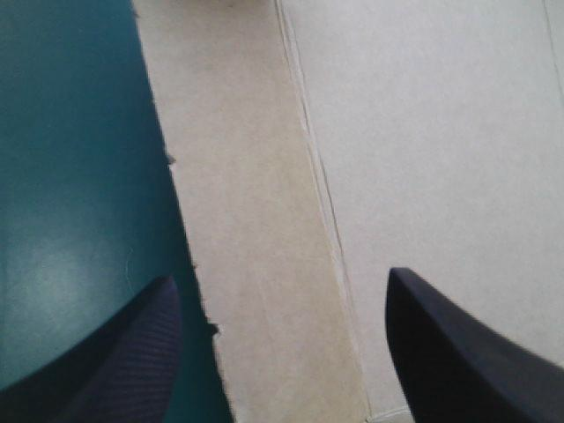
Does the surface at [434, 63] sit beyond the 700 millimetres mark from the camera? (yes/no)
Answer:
no
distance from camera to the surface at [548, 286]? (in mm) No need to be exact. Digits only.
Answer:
295
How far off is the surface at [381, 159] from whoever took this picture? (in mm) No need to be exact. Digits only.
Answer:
286
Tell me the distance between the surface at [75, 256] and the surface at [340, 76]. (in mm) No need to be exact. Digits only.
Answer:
201
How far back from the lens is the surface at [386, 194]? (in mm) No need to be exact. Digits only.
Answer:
286
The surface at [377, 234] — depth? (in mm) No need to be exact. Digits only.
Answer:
285
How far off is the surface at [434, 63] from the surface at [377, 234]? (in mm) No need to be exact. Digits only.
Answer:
119
